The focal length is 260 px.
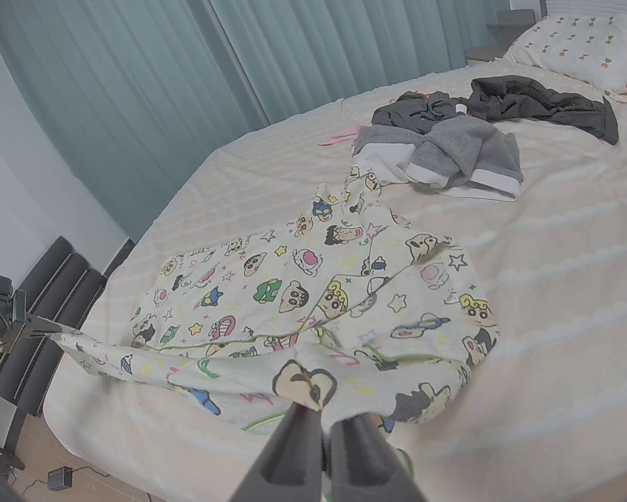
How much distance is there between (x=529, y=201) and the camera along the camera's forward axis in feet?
0.983

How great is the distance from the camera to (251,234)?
0.517m

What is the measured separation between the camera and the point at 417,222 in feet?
1.192

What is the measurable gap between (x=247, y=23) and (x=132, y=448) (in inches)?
68.96

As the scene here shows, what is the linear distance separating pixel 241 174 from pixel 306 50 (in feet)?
3.152

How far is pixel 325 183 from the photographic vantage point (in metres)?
0.560

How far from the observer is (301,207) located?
0.525 meters

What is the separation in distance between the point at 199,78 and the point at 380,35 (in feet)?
3.598

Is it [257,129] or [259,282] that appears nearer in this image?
[259,282]

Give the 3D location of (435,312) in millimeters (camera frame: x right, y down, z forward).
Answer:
(127, 63, 247)

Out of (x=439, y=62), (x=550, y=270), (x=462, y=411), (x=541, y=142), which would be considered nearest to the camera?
(x=462, y=411)

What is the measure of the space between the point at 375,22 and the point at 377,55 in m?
0.195

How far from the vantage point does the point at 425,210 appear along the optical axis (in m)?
0.375

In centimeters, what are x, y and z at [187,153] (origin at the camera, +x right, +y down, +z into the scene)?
(-89.7, -69.1, 165.7)

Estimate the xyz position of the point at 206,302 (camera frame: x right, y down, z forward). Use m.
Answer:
(-0.183, 0.087, 0.417)

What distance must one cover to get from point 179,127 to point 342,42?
116.7 centimetres

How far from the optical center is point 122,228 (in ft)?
6.876

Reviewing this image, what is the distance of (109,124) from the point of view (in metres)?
1.452

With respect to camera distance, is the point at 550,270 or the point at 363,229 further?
the point at 363,229

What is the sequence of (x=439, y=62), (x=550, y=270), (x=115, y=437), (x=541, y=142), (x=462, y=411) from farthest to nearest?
1. (x=439, y=62)
2. (x=541, y=142)
3. (x=115, y=437)
4. (x=550, y=270)
5. (x=462, y=411)

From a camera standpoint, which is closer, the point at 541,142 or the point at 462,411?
the point at 462,411

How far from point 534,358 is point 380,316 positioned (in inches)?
6.35

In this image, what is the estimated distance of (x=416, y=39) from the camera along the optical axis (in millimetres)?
1154
